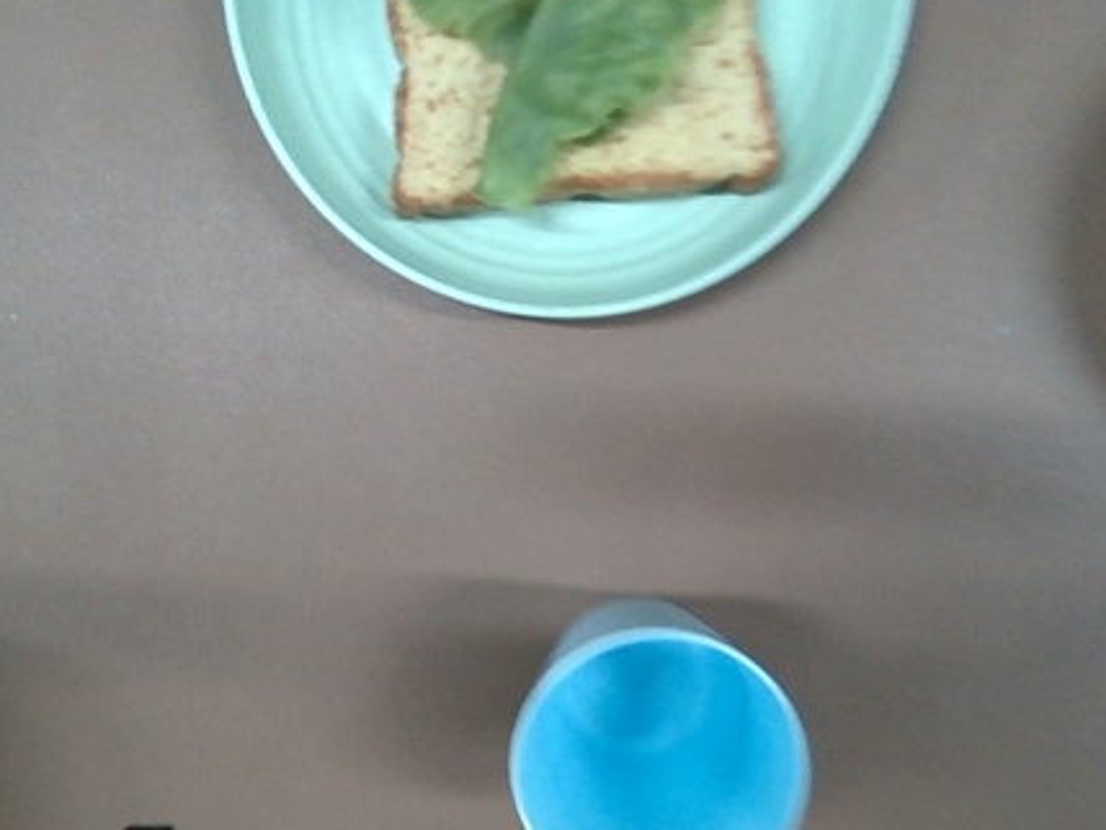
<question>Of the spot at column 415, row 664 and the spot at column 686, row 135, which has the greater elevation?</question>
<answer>The spot at column 686, row 135.</answer>
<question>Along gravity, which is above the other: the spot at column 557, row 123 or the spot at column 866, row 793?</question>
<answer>The spot at column 557, row 123.</answer>
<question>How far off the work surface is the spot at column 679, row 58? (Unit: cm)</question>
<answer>3.7 centimeters.</answer>
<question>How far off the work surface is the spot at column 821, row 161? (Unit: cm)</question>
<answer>2.0 centimeters.</answer>
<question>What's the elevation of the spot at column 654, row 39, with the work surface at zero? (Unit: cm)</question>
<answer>4.0 centimeters.</answer>
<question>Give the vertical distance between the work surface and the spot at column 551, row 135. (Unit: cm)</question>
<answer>3.9 centimeters.</answer>
